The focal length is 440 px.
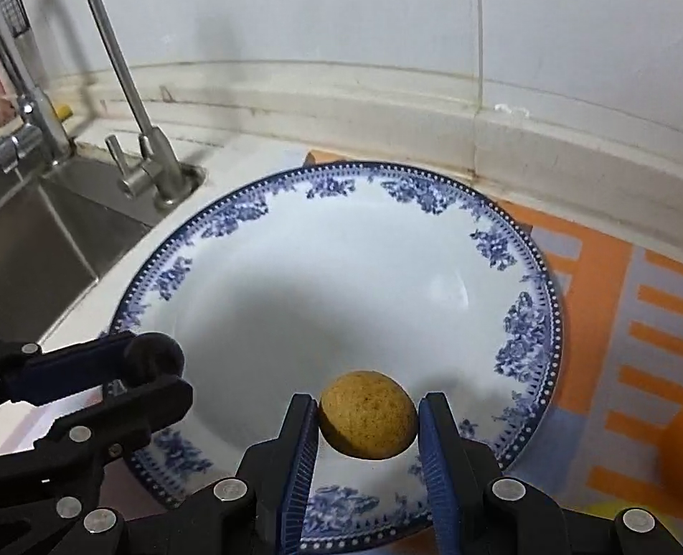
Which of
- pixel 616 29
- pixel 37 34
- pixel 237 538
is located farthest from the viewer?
pixel 37 34

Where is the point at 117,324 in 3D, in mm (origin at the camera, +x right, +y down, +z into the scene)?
(-117, 24, 209)

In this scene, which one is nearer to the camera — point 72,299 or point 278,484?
point 278,484

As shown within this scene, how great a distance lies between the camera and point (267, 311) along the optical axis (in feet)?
0.696

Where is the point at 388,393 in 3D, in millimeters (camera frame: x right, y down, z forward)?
(12, 30, 112)

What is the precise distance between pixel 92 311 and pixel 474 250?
0.225 m

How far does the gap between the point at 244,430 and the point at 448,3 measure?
23.7 centimetres

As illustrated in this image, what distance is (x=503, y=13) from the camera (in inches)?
7.56

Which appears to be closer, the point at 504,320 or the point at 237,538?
the point at 237,538

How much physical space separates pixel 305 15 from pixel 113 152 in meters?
0.163

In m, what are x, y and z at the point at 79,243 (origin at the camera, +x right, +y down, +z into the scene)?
(-0.223, -0.029, 0.328)

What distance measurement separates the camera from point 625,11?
151mm

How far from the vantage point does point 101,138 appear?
443 millimetres

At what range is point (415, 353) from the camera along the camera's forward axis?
0.182 meters

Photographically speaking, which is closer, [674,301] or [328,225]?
[674,301]

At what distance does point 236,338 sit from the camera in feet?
0.670

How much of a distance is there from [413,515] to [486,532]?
70 millimetres

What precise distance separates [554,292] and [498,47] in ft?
0.450

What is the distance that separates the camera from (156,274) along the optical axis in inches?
9.16

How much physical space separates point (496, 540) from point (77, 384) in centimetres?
15.0

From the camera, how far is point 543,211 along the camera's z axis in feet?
0.768

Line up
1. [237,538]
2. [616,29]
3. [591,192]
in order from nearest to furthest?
[237,538]
[616,29]
[591,192]

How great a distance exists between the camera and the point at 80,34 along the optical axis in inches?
16.39
